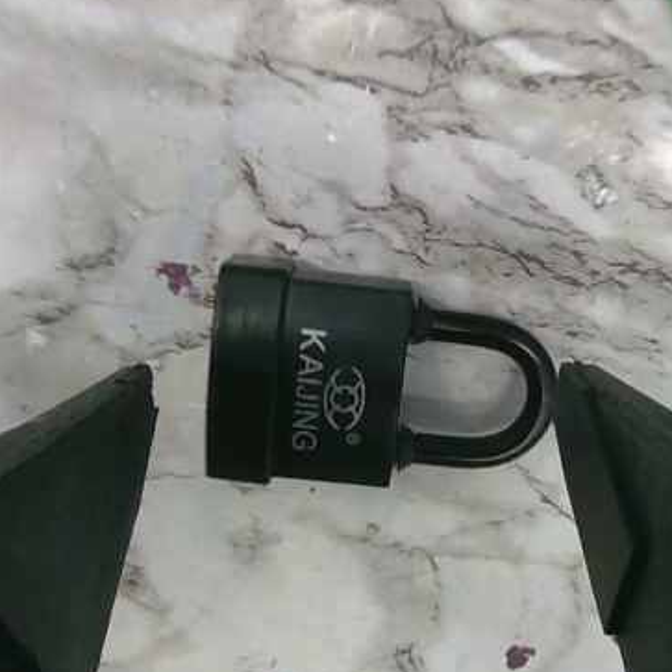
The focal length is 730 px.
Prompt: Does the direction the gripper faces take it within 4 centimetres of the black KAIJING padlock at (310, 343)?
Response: Yes

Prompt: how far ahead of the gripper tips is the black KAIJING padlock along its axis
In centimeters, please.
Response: 2.2

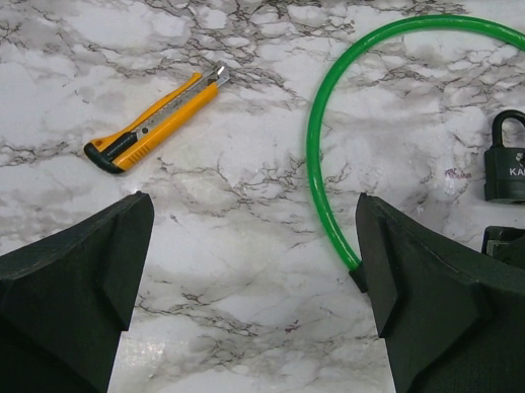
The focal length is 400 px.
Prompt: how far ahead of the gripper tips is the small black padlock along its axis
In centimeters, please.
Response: 13.0

